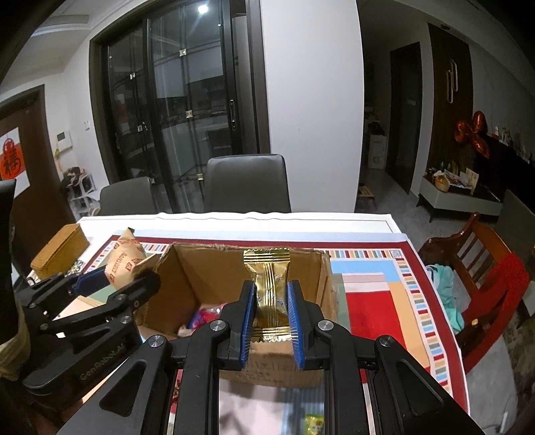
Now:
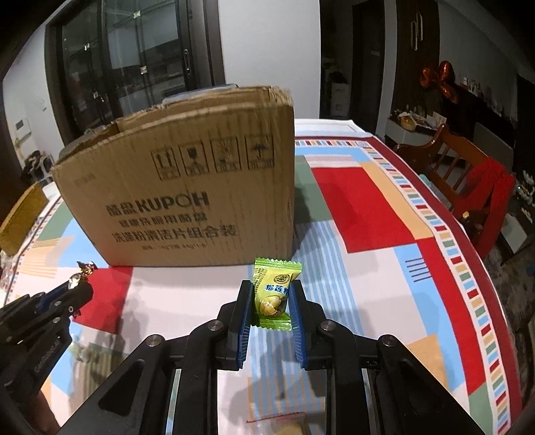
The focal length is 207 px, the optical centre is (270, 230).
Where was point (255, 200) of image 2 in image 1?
[300, 377]
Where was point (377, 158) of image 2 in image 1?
[406, 274]
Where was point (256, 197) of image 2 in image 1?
[300, 376]
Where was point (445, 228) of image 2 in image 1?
[442, 356]
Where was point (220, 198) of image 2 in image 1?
[277, 375]
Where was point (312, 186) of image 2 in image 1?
[343, 316]
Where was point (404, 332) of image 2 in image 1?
out of view
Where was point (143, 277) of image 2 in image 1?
hidden
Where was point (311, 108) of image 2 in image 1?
[350, 174]
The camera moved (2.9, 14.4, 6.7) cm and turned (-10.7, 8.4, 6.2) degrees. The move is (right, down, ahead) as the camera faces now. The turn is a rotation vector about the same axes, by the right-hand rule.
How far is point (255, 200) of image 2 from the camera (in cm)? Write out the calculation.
In image 1: (300, 377)
Lens distortion: too large to triangulate
Estimated depth ≈ 14.8 cm
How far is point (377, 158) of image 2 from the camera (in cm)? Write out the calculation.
In image 1: (406, 274)
Lens distortion: too large to triangulate
Estimated depth ≈ 37.4 cm
